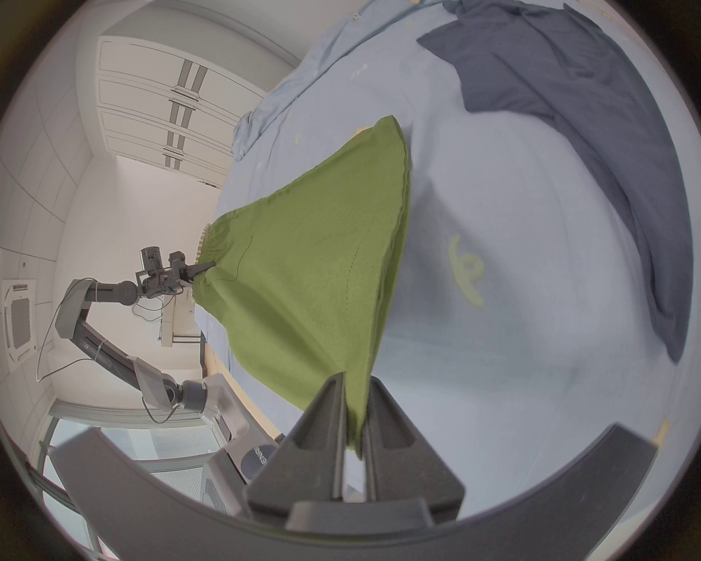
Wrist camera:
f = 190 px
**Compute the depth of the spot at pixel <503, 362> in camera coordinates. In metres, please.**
0.090 metres

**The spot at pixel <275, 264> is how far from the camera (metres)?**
0.240 metres

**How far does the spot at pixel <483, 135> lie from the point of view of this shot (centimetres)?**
11.3 centimetres

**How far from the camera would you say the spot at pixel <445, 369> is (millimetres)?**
113 millimetres

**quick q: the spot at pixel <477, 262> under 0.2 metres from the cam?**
yes

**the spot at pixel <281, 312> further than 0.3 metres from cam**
no

